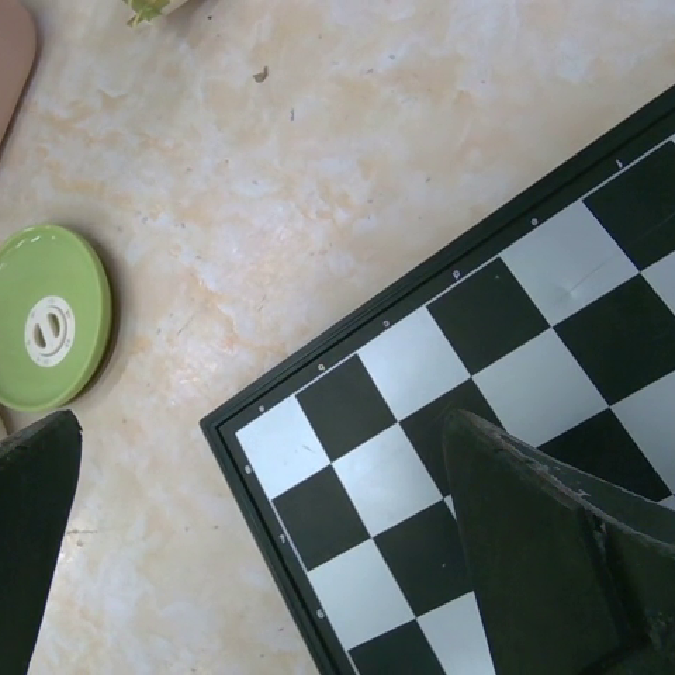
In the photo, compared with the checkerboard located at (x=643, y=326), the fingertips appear lower.
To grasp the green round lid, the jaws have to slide left.
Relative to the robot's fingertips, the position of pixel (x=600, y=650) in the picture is lower.
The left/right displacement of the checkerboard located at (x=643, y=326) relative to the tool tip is 13.6 centimetres right.
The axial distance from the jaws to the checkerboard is 6.4 centimetres.
